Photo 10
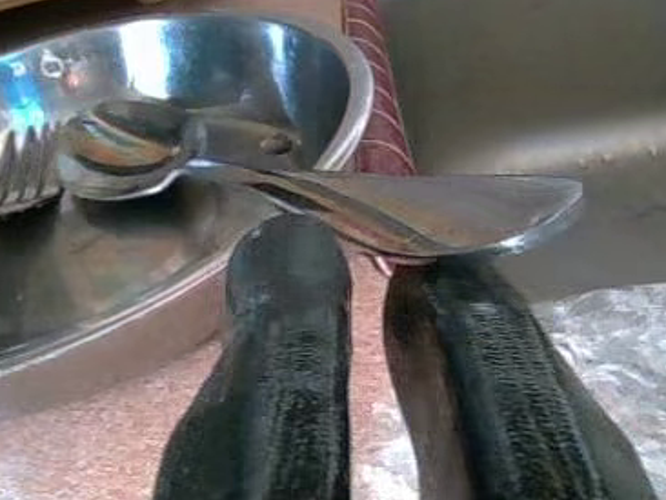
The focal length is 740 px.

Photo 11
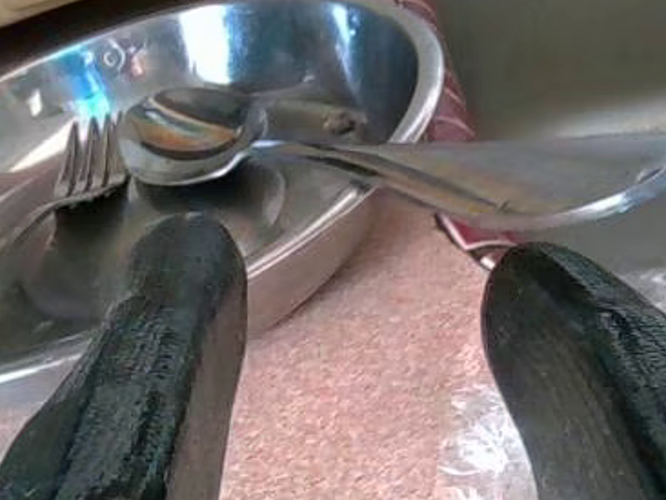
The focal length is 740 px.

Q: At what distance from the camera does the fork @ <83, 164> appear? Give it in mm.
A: 216 mm
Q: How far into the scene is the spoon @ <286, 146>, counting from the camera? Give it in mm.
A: 189 mm
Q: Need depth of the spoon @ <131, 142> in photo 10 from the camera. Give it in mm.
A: 207 mm
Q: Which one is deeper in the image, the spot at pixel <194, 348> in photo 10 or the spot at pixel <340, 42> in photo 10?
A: The spot at pixel <340, 42> in photo 10
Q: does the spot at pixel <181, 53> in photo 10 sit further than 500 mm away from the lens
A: No
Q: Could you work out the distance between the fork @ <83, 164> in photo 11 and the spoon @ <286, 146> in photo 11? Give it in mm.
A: 68 mm
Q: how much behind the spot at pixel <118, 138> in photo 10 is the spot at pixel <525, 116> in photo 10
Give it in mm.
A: 218 mm
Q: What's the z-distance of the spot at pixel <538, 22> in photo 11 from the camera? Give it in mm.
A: 391 mm
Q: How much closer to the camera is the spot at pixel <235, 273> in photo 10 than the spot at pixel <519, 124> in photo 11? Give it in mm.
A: 319 mm
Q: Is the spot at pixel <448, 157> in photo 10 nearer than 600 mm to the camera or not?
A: Yes
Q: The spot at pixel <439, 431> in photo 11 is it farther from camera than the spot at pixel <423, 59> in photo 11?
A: No
